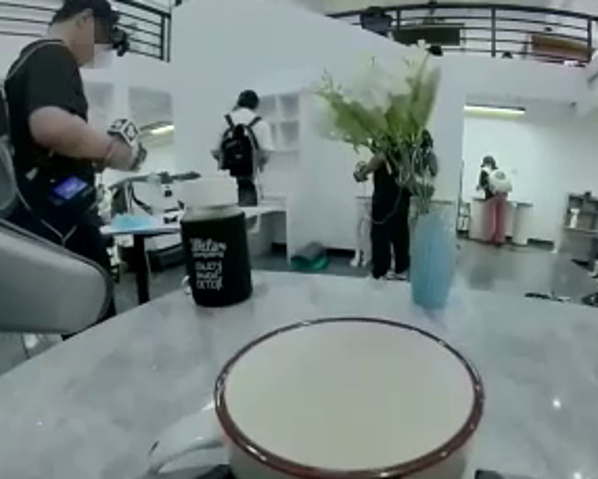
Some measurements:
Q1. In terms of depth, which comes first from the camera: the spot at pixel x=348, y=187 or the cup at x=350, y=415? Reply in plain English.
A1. Of the spot at pixel x=348, y=187 and the cup at x=350, y=415, the one in front from the camera's view is the cup at x=350, y=415.

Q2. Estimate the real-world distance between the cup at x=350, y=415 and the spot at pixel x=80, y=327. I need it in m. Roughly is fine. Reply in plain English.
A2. In the real scene, the cup at x=350, y=415 and the spot at pixel x=80, y=327 are separated by 0.1 meters, point to point.

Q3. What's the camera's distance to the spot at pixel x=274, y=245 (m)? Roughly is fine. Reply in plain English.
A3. From the lens, the spot at pixel x=274, y=245 is about 4.0 meters away.

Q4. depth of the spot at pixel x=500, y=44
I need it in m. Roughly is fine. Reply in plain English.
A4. The spot at pixel x=500, y=44 lies at roughly 3.9 meters from the camera.

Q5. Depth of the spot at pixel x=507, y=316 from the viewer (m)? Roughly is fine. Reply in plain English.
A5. The spot at pixel x=507, y=316 is at a depth of 0.3 meters.

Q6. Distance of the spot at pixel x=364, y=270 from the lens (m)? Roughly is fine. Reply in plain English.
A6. The spot at pixel x=364, y=270 lies at roughly 3.1 meters from the camera.

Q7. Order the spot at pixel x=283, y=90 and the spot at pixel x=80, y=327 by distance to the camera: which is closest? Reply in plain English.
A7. Depth-wise, of the spot at pixel x=283, y=90 and the spot at pixel x=80, y=327, the nearer is the spot at pixel x=80, y=327.

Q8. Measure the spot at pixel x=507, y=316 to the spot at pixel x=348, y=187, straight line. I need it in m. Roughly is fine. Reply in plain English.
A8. distance from the spot at pixel x=507, y=316 to the spot at pixel x=348, y=187 is roughly 3.3 meters

